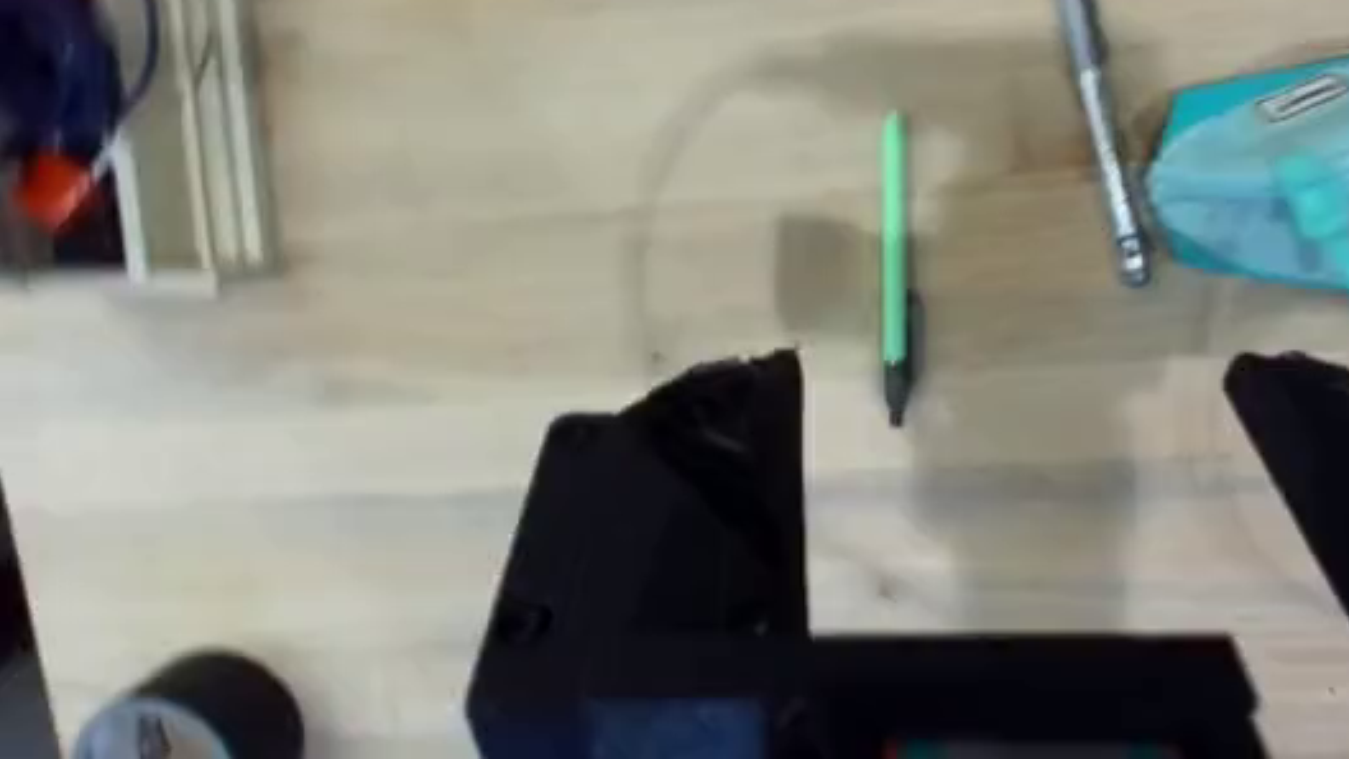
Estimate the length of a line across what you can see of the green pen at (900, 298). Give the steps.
Actual size ≈ 14.3 cm
Opposite edges: (900, 113), (900, 425)
Apparent size = 425 − 113 = 312 px
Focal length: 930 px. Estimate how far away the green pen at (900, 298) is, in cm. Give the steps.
Distance from the camera = focal length × actual size ÷ apparent size = 930 × 14.3 ÷ 312 = 42.6 cm
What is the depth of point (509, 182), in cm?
44.7
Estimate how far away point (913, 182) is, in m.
0.42
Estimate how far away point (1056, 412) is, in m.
0.43
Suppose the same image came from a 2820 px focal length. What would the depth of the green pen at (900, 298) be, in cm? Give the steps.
Distance from the camera = focal length × actual size ÷ apparent size = 2820 × 14.3 ÷ 312 = 129.2 cm
